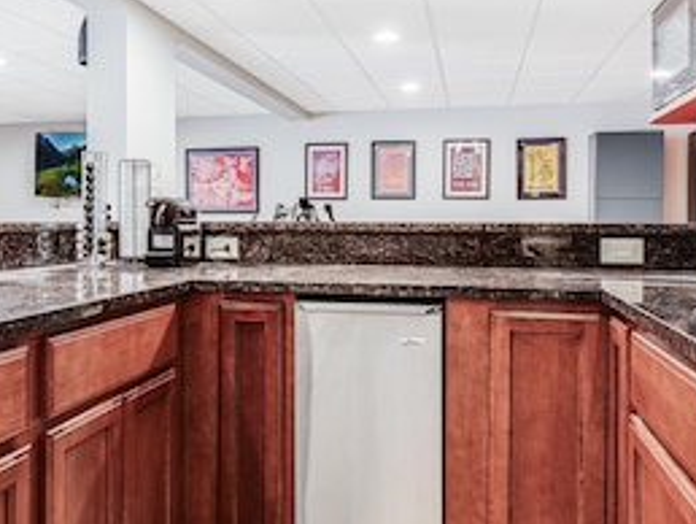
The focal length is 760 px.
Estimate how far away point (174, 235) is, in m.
2.631
